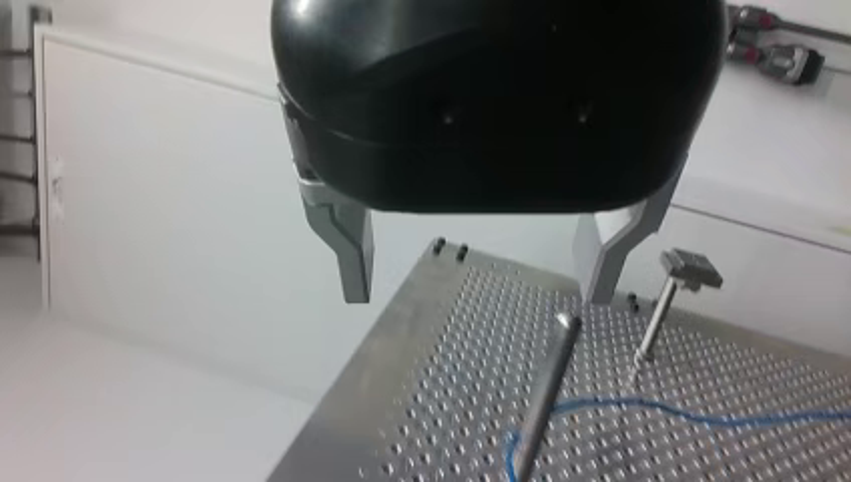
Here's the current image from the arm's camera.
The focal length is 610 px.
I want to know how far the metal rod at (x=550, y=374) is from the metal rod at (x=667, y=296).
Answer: 0.349 m
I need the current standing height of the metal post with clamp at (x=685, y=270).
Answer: 0.116 m
